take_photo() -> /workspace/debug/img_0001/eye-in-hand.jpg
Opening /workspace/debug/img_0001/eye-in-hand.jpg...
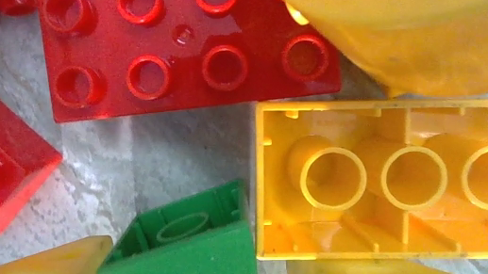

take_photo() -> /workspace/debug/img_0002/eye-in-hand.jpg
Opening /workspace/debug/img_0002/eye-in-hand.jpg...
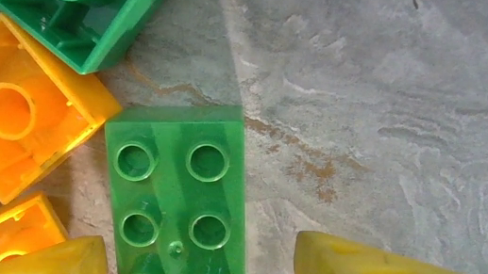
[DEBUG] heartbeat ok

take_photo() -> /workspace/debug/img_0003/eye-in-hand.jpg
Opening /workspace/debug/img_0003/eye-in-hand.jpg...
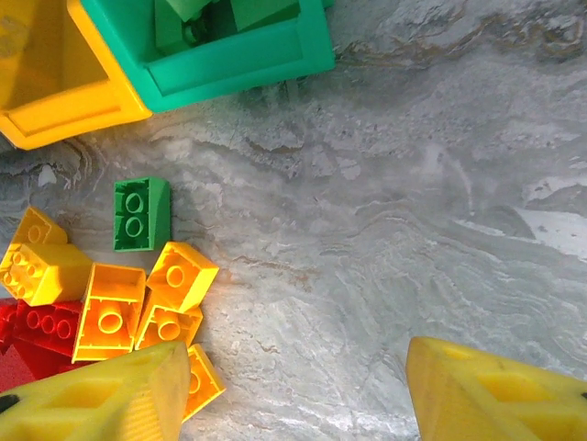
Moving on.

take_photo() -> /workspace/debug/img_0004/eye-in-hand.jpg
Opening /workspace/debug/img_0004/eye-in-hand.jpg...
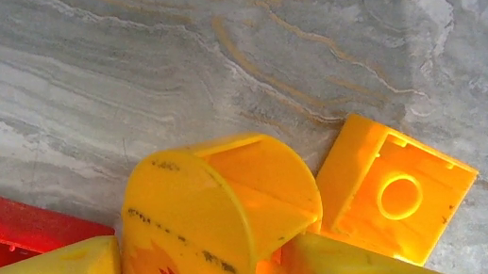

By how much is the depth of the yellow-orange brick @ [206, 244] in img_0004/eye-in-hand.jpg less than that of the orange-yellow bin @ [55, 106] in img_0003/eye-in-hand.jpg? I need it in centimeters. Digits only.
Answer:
16.2
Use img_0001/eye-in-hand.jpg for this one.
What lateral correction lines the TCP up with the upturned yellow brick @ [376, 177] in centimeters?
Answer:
3.7 to the right
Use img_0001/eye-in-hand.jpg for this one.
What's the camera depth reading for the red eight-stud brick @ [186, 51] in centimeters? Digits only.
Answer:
8.0
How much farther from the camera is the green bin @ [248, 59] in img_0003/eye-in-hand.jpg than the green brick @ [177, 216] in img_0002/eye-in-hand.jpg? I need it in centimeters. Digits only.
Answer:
11.3
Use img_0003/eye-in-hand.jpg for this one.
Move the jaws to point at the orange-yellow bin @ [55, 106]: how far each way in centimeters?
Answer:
16.1 to the left, 4.0 up
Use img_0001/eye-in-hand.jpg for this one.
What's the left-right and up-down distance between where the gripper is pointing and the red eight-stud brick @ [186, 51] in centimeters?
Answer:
0.3 to the left, 5.0 up
